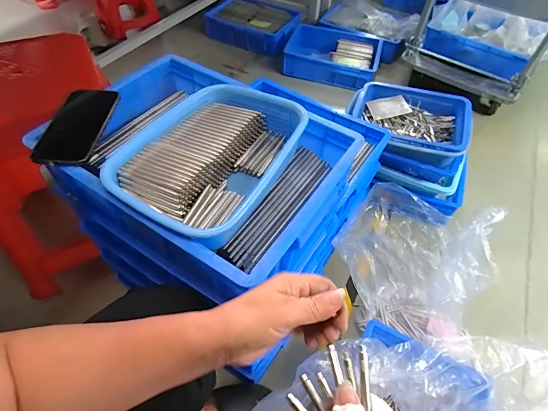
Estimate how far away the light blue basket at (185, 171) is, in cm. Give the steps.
Edge pixels: (252, 89), (159, 223)
Real size: about 24.6 cm
Size in the image = sqrt((252 - 159)^2 + (223 - 89)^2) = 163 px
Focal length: about 340 px
Distance from the camera = focal length * real size / size in the image = 340 * 24.6 / 163 = 51.3 cm
